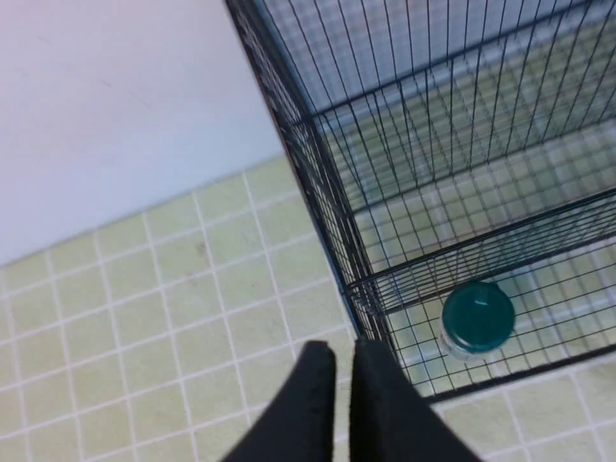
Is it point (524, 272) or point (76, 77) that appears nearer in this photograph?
point (76, 77)

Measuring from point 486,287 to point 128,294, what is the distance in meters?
0.32

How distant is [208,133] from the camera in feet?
1.40

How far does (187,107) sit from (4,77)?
0.11m

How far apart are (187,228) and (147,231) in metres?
0.04

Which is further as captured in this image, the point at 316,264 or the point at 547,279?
the point at 316,264

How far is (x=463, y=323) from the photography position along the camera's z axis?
0.963ft

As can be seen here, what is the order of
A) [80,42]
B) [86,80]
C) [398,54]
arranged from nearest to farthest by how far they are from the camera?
[80,42] < [86,80] < [398,54]

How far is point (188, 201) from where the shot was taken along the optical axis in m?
0.51

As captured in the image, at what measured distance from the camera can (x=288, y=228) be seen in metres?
0.48

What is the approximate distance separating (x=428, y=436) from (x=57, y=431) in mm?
487

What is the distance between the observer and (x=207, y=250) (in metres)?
0.49

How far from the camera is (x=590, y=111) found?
1.417 feet

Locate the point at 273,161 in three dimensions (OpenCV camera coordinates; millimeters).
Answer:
(-29, -59, 494)

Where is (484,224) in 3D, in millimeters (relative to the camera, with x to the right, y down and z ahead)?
(134, -5, 434)

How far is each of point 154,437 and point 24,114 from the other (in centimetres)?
26.6

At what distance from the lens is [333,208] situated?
1.229 feet

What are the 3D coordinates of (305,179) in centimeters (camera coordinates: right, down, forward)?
(-0.1, -2.8, 31.4)

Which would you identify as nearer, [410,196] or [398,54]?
[398,54]

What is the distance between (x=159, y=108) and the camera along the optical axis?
379 mm

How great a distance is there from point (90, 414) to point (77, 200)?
176mm

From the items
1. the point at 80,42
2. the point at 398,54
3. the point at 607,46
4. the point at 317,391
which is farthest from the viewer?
the point at 607,46

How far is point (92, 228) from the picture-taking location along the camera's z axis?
524 millimetres
